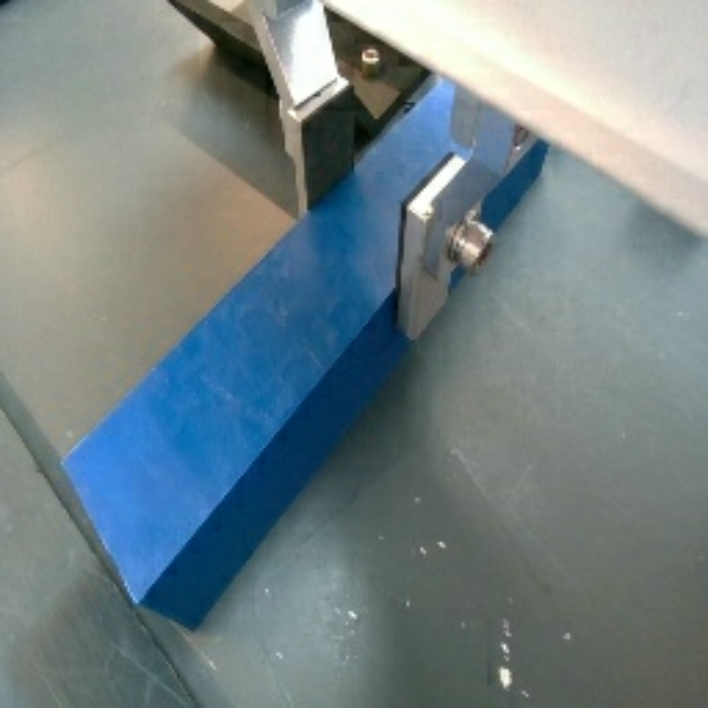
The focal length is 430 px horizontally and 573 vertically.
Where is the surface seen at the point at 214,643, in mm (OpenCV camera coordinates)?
(-38, 63, 123)

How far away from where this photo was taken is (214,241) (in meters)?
0.189

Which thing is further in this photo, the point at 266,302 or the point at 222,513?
the point at 266,302

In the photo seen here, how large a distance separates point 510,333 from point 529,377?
0.015 m

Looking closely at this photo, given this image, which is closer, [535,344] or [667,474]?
[667,474]

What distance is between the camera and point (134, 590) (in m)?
0.095

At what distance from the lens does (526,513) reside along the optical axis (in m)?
0.135

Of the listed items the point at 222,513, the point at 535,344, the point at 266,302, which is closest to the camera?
the point at 222,513

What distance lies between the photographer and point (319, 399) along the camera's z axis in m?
0.120

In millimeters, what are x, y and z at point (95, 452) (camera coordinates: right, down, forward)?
(-63, 19, 108)

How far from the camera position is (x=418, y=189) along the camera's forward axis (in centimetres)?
10.8

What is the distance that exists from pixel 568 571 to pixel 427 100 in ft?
0.428

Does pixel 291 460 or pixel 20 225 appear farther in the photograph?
pixel 20 225

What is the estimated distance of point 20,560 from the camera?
4.74 inches

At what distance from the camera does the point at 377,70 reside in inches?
8.77

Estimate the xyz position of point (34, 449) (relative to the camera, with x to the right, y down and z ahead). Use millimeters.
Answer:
(-110, 26, 151)

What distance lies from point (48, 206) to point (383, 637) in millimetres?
207

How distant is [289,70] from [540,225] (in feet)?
0.395

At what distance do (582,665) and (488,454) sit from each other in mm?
50

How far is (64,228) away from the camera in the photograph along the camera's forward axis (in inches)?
7.76

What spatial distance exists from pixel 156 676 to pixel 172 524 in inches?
1.45

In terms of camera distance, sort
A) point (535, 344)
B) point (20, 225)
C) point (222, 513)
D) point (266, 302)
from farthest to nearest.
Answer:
point (20, 225) > point (535, 344) > point (266, 302) > point (222, 513)

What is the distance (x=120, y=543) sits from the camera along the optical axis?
99mm
